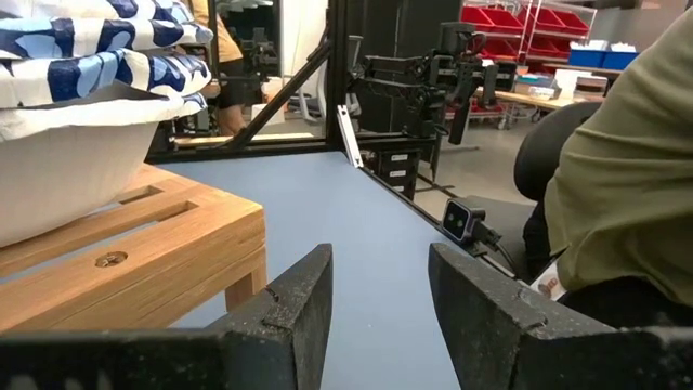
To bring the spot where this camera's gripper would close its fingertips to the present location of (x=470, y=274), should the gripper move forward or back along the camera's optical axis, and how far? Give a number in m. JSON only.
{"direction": "back", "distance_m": 0.028}

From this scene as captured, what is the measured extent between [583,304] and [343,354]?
23.1 centimetres

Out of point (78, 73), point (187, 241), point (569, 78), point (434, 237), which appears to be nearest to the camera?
point (78, 73)

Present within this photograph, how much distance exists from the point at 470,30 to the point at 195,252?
32.28 inches

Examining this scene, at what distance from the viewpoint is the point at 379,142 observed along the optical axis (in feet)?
3.076

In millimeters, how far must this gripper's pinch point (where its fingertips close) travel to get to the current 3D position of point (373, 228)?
398

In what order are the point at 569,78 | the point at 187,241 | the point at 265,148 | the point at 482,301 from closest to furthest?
1. the point at 482,301
2. the point at 187,241
3. the point at 265,148
4. the point at 569,78

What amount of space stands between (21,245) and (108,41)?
7.7cm

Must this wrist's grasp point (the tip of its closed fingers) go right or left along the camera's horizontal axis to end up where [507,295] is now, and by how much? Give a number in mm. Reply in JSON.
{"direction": "right", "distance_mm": 22}

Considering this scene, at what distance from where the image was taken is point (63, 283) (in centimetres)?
10.4

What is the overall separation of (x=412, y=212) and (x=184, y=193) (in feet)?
1.437

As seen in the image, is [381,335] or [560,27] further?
[560,27]

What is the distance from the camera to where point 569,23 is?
2.840 m

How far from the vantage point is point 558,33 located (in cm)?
284.2

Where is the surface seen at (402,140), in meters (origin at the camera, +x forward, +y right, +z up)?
(0.974, 0.147, 0.160)

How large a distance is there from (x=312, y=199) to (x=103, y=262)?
471mm

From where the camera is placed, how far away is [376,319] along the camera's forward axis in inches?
13.24

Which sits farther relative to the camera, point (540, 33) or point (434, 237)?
point (540, 33)

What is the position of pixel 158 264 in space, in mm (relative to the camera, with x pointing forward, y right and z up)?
(121, -66, -23)

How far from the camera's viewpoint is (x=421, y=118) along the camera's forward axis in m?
0.963

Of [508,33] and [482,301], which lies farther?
[508,33]

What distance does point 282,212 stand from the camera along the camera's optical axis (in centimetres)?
52.9

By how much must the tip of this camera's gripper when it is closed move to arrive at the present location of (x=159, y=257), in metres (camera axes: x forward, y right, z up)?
(0.011, -0.076, -0.002)

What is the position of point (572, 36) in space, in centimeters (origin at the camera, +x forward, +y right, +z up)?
(284.7, 183.2, 132.7)

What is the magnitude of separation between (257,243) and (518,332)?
0.128 m

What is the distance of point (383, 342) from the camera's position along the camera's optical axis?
311 mm

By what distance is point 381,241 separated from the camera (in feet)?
1.541
